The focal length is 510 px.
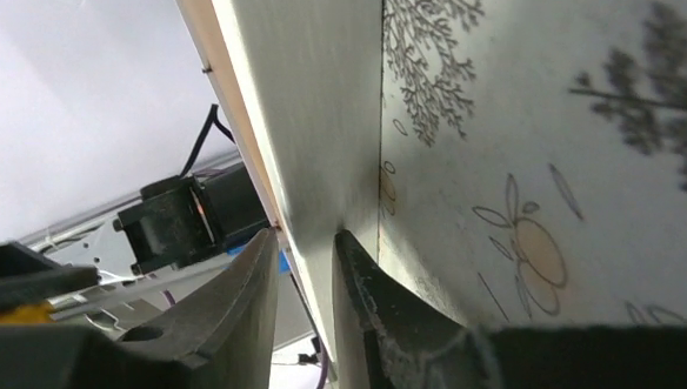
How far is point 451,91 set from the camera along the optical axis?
0.251 feet

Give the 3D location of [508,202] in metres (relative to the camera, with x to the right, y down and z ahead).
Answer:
(0.023, 0.001, 0.074)

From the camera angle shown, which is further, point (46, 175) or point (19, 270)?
point (46, 175)

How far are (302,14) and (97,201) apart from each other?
0.874m

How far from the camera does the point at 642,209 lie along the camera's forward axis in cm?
5.0

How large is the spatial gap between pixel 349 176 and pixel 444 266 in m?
0.030

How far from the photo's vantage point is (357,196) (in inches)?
5.18

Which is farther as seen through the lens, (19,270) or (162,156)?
(162,156)

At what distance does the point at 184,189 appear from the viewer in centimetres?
48.9

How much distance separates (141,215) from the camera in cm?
47.7

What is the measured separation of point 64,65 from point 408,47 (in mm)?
711

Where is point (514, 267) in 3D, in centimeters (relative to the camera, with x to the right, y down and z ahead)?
(2.6, 1.1, 8.1)

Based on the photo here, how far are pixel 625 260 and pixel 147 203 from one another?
476mm

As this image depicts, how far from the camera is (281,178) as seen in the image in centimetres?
10.7

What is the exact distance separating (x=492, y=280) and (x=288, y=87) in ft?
0.161

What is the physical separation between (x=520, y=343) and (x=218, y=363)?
1.59 inches

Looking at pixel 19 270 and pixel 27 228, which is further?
pixel 27 228

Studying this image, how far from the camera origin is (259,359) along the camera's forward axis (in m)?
0.112

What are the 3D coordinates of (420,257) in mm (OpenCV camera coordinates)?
(19, 16, 128)

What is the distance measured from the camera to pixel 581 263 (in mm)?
64

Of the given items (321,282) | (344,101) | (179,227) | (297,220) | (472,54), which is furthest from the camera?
(179,227)

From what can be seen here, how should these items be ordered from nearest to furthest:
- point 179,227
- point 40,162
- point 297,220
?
point 297,220 → point 179,227 → point 40,162

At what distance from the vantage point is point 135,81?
2.369 feet
